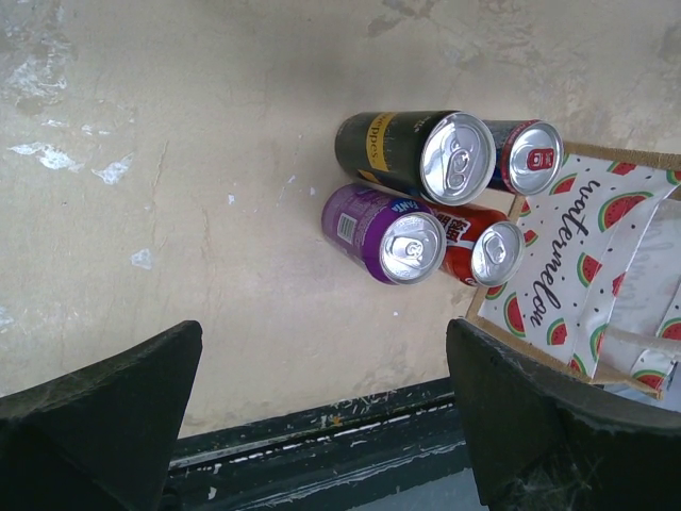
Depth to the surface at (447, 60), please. 38.5 cm.
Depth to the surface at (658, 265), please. 44.5 cm.
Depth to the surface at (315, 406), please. 44.1 cm.
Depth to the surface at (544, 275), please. 40.6 cm.
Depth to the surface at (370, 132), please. 30.0 cm.
